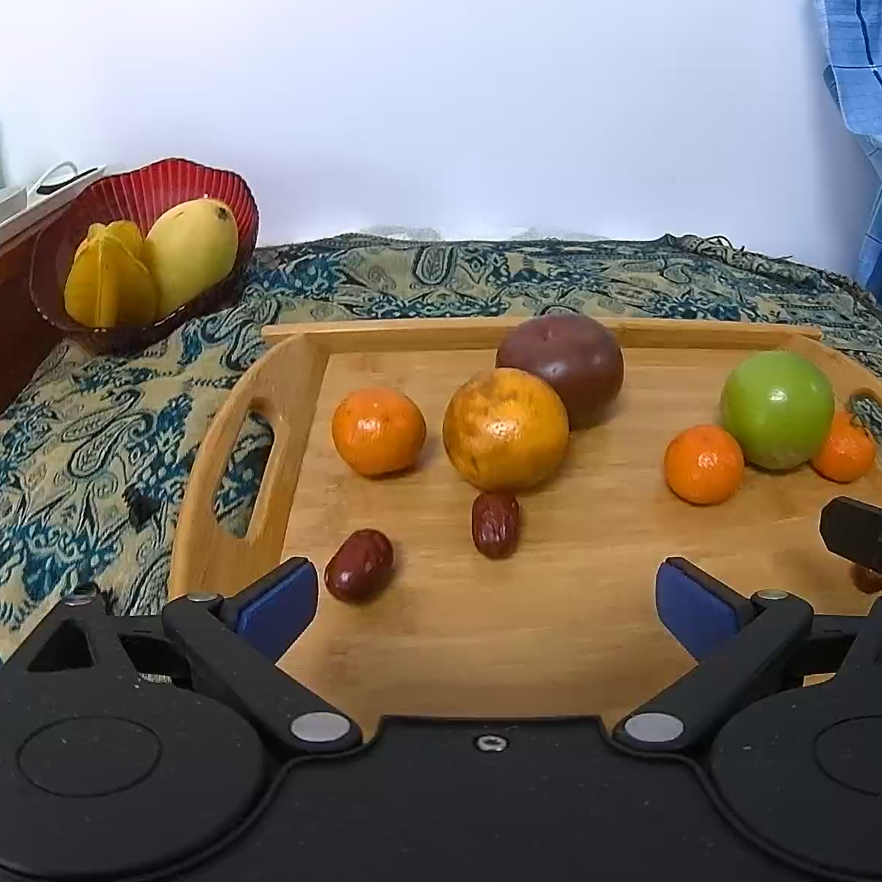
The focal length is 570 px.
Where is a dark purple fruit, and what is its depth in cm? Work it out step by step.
Location: (560, 368)
Edges: (521, 324), (616, 397)
Size in the image = √((616 - 521)² + (397 - 324)²) = 120 px
Physical size ≈ 6.0 cm
Depth = focal length × physical size / size in the image = 570 × 6.0 / 120 = 28.5 cm
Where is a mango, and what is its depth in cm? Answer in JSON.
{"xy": [190, 254], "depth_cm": 37.1}
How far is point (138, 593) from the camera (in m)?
0.21
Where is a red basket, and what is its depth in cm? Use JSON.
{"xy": [136, 189], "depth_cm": 45.2}
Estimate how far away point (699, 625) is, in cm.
11.2
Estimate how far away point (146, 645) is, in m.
0.08
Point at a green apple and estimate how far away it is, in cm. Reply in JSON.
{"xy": [777, 410], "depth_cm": 24.0}
